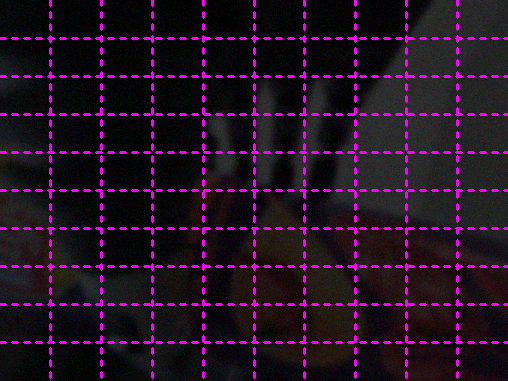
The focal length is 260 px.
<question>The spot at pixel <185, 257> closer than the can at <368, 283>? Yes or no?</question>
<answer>yes</answer>
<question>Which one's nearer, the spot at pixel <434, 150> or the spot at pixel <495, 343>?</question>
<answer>the spot at pixel <495, 343></answer>
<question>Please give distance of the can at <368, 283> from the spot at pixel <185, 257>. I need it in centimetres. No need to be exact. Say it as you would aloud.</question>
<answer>six centimetres</answer>
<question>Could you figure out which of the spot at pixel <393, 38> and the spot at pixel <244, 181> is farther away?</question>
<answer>the spot at pixel <244, 181></answer>
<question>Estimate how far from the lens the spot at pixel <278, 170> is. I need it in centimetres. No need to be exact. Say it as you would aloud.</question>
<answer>fourteen centimetres</answer>
